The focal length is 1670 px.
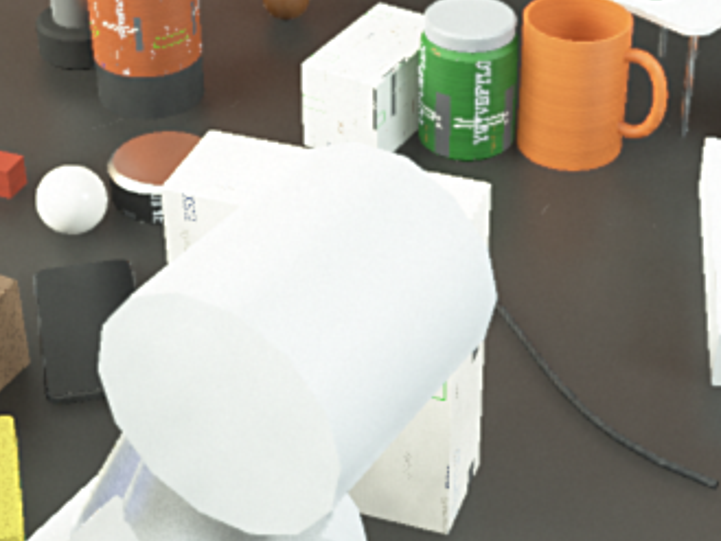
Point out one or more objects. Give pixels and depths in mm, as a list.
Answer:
- ball [71, 200]: 1221 mm

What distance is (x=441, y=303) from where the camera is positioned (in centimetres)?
56.0

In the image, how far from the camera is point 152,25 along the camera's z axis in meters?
1.34

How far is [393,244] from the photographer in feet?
1.81

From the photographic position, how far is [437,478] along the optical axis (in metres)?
0.97

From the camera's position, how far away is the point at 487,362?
112.7cm

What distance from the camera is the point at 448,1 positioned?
1310mm

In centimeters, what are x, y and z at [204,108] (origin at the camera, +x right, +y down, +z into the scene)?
(-13.0, -13.6, 140.1)

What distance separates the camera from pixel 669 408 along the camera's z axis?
42.76 inches

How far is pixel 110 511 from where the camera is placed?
2.047 ft

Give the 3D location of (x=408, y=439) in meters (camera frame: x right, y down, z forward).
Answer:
(0.028, 0.097, 0.963)
